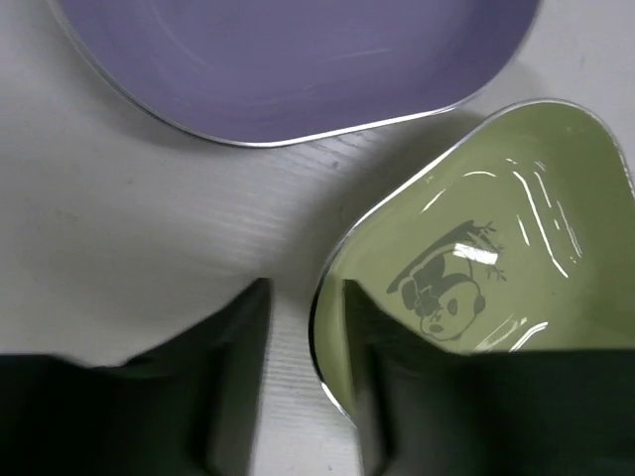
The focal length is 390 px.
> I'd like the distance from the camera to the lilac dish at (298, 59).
0.134 meters
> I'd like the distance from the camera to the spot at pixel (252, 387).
0.114 meters
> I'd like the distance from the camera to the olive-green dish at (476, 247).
0.170 meters
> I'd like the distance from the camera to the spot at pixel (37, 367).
0.034 meters
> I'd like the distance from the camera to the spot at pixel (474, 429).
0.035 meters
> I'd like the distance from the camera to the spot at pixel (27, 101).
0.115 meters
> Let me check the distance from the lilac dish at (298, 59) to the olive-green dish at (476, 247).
0.107 meters
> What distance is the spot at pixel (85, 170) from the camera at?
0.123 meters
